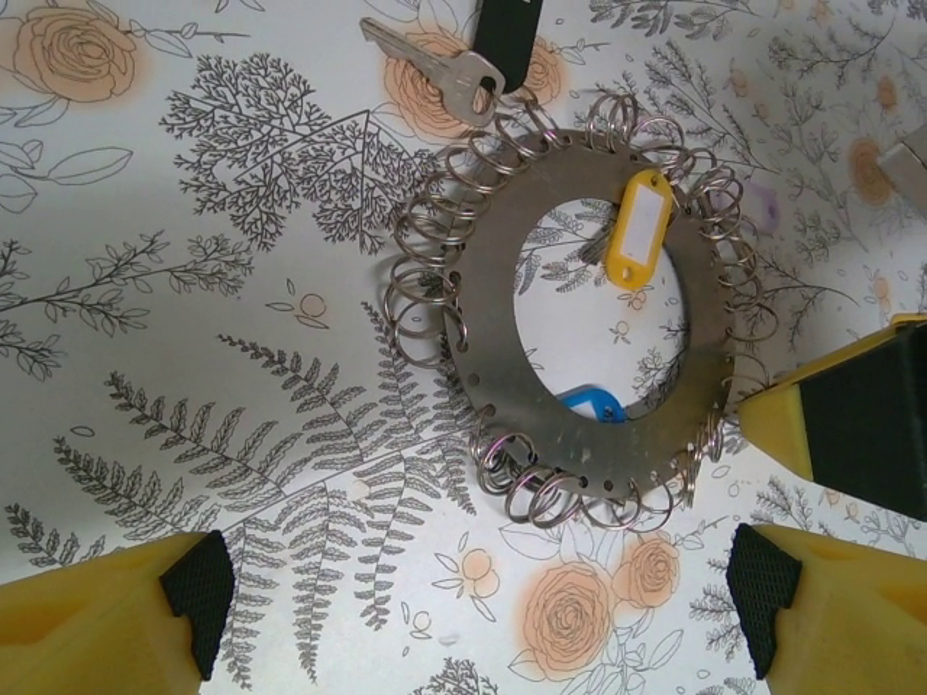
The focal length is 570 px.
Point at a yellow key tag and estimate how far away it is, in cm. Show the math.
Position in the image: (636, 228)
Edges: (620, 287), (655, 171)
Size in pixels = sqrt((655 - 620)**2 + (287 - 171)**2) = 121 px
True size ~ 5.1 cm
Depth = focal length * true size / size in pixels = 570 * 5.1 / 121 = 24.0 cm
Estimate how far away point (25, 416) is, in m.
0.138
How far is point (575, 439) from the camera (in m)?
0.199
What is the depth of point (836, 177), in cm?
29.7
